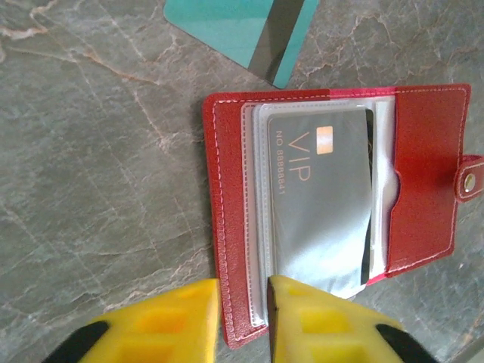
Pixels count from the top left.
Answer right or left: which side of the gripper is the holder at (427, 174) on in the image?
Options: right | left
right
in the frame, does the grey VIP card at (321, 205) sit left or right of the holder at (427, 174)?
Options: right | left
left
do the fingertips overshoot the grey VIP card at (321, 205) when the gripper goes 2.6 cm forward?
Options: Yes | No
No
